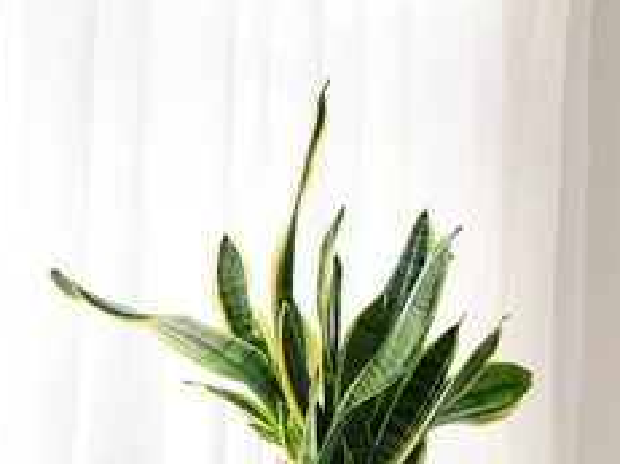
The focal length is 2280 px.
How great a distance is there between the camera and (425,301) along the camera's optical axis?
6.64 ft

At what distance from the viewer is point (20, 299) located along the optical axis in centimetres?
243

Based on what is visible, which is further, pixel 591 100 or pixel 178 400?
pixel 591 100

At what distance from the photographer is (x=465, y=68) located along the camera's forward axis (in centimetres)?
330

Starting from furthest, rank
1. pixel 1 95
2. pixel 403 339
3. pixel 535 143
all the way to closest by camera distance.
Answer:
pixel 535 143
pixel 1 95
pixel 403 339

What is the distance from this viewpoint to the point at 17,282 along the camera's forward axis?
2.43 m

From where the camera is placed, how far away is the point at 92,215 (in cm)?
254

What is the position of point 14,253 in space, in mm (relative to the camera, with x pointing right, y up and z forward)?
(-313, -23, 2427)

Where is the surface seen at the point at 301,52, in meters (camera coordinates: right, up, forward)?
(-0.01, 0.23, 2.91)

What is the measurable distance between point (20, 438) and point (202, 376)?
33 cm

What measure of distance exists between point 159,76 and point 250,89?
183mm

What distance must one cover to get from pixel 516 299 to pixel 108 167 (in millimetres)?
996

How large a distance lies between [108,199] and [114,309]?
0.56 meters

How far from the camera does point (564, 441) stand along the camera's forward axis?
3.46m

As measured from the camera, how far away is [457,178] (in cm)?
326

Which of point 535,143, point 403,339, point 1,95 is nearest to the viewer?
point 403,339

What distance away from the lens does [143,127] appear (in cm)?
260

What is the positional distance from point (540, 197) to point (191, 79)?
2.90 ft

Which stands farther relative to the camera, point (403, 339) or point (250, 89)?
point (250, 89)

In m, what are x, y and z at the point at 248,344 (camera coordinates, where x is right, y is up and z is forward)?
(-0.06, -0.10, 2.08)

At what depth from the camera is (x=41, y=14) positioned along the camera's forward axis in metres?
2.47

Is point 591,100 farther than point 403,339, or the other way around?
point 591,100

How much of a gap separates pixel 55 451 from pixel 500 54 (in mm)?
1172
